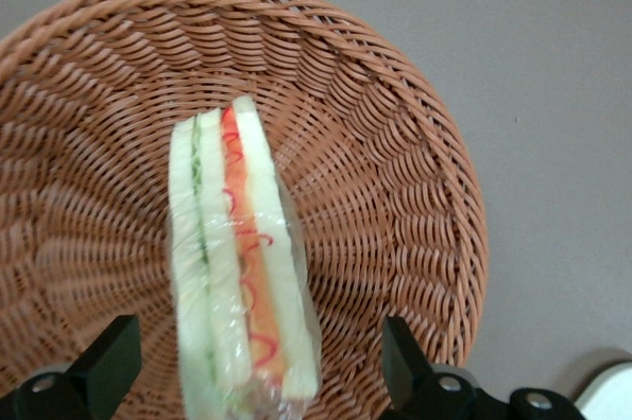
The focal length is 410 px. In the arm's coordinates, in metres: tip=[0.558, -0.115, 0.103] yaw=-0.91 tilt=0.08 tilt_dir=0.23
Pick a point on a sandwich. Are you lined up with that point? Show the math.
Sandwich: at (240, 282)
Going straight down, the gripper lands at: (264, 322)
Offset right in the picture ~ -0.008 m
Offset up in the picture ~ 0.018 m
Picture right, in the arm's axes = (cos(yaw), sin(yaw)) = (cos(-0.91), sin(-0.91)) = (0.614, -0.790)
Picture up, in the arm's axes = (-sin(yaw), cos(yaw)) = (0.790, 0.614)
Move = offset right * picture right + offset up * picture up = -0.008 * (0.614, -0.790) + 0.018 * (0.790, 0.614) = (0.009, 0.017) m
Target = tip + move = (0.558, -0.115) + (0.009, 0.017) = (0.567, -0.098) m
Length of the move = sqrt(0.009**2 + 0.017**2) = 0.019 m
Lined up (within 0.02 m)? 0.019 < 0.02, so yes
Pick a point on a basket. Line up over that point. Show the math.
Basket: at (398, 143)
Going straight down, the gripper lands at: (264, 322)
Offset right in the picture ~ 0.072 m
Offset up in the picture ~ 0.070 m
Picture right, in the arm's axes = (cos(yaw), sin(yaw)) = (cos(-0.91), sin(-0.91)) = (0.614, -0.790)
Picture up, in the arm's axes = (-sin(yaw), cos(yaw)) = (0.790, 0.614)
Move = offset right * picture right + offset up * picture up = 0.072 * (0.614, -0.790) + 0.070 * (0.790, 0.614) = (0.100, -0.014) m
Target = tip + move = (0.558, -0.115) + (0.100, -0.014) = (0.658, -0.129) m
Length of the move = sqrt(0.100**2 + (-0.014)**2) = 0.101 m
Lined up before the move (within 0.02 m)? 0.101 >= 0.02, so no
